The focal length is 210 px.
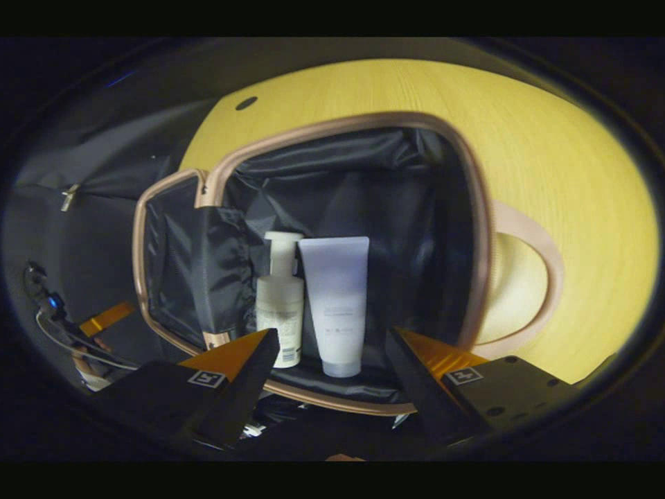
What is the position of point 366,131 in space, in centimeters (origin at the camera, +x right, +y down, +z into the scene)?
(3.0, -11.7, 15.0)

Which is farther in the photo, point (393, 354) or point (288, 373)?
point (288, 373)

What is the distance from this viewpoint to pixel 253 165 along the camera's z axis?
7.57 inches

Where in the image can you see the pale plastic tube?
[335,305]

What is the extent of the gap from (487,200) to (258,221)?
21.9 cm

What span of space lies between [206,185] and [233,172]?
0.111ft

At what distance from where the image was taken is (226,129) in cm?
26.7

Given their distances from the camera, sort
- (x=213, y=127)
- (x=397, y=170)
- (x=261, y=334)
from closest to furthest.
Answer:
(x=261, y=334)
(x=397, y=170)
(x=213, y=127)

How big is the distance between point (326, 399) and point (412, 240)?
201 mm

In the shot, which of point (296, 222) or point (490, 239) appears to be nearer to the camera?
point (490, 239)

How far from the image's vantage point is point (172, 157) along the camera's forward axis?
360mm

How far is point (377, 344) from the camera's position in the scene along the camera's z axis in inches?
7.63

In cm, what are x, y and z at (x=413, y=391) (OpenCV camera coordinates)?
(4.3, 8.2, 7.6)

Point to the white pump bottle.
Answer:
(281, 305)

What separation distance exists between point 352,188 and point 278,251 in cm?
10.6

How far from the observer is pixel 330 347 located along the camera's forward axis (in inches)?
7.37

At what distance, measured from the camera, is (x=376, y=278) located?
0.657 ft

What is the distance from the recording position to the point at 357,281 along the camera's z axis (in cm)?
19.8

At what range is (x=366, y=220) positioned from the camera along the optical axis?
206 millimetres
